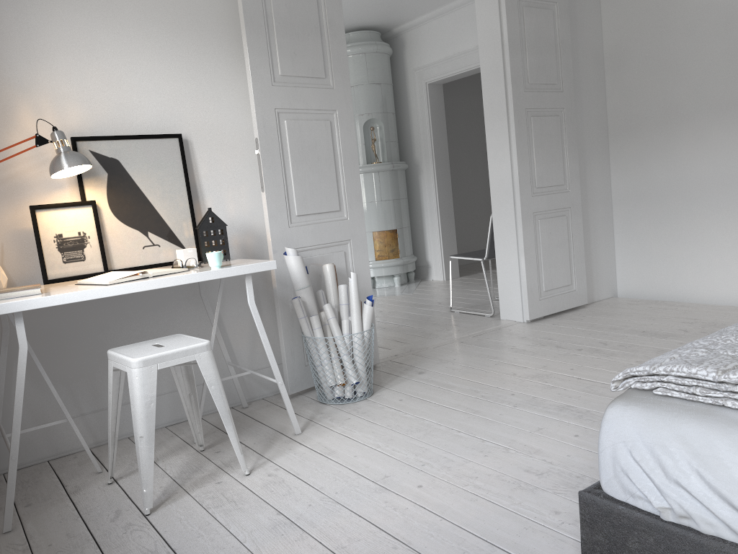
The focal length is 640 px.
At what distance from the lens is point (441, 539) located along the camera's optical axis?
1843 mm

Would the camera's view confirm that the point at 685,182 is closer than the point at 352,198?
No

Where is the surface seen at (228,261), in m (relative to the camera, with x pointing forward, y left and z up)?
(2.88, 0.63, 0.06)

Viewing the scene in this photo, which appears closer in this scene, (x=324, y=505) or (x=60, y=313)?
(x=324, y=505)

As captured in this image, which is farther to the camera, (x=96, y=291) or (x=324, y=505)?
(x=96, y=291)

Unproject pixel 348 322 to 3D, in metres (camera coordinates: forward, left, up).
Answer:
(3.27, 0.10, -0.25)

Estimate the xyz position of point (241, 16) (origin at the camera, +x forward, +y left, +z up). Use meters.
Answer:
(3.11, 0.62, 1.26)

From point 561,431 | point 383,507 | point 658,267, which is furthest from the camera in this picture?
point 658,267

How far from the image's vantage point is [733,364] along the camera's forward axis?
1260 millimetres

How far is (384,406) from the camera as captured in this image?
10.1 feet

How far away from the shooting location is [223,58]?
322cm

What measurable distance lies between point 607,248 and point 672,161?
32.0 inches

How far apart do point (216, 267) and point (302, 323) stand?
0.69 meters

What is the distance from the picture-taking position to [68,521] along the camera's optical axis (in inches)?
87.0

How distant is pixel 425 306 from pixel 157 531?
12.4 ft

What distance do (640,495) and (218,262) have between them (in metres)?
1.82

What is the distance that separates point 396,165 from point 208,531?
5.25 m

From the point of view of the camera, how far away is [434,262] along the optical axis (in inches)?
282

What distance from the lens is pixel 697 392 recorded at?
1.26m

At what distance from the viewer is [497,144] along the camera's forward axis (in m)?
4.51

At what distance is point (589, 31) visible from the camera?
487 centimetres

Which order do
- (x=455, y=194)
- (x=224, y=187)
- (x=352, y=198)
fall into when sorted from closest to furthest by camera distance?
1. (x=224, y=187)
2. (x=352, y=198)
3. (x=455, y=194)

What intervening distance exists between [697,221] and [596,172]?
0.82 meters
